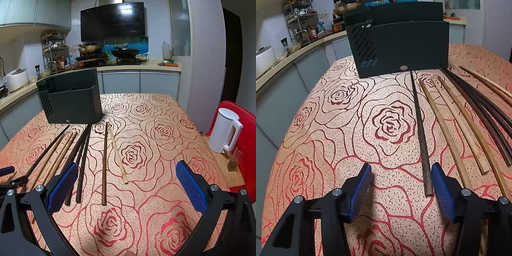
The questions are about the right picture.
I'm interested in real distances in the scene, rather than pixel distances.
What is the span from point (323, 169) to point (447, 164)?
13.9 centimetres

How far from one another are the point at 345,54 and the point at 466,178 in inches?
48.16

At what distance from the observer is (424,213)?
9.5 cm

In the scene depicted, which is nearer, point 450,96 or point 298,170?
point 298,170

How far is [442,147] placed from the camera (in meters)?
0.14

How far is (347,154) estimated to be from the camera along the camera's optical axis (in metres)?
0.16

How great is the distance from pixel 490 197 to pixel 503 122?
0.351 ft

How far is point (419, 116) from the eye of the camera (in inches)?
6.91

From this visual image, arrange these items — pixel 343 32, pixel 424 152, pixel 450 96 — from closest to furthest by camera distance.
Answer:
pixel 424 152
pixel 450 96
pixel 343 32

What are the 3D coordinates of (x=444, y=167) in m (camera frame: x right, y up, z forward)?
(0.059, -0.039, 0.121)

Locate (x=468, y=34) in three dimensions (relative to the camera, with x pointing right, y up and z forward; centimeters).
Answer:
(65.0, 77.5, 75.2)

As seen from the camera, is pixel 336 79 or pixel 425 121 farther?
pixel 336 79

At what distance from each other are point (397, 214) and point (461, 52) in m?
0.49

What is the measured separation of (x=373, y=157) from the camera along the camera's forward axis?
14.7 cm

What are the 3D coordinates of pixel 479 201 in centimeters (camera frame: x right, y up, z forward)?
(5.6, -4.4, 5.8)

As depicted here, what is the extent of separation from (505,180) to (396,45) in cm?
28.8

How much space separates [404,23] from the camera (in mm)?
204

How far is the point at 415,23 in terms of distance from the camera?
0.20 meters

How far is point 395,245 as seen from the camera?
8.0 cm

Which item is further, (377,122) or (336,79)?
(336,79)

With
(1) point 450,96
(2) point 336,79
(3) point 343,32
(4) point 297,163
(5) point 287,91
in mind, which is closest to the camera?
(4) point 297,163

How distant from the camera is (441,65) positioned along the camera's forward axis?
270 mm

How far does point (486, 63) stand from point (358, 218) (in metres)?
0.46
